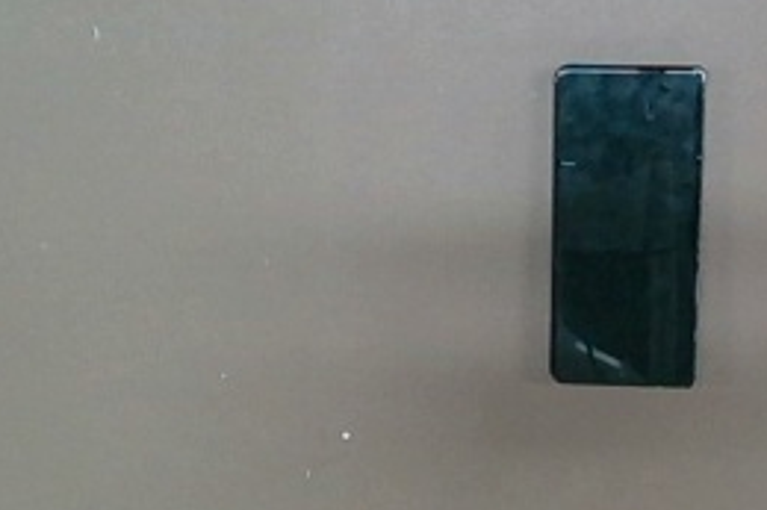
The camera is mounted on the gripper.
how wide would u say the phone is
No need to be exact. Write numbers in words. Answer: Seventy-two millimetres
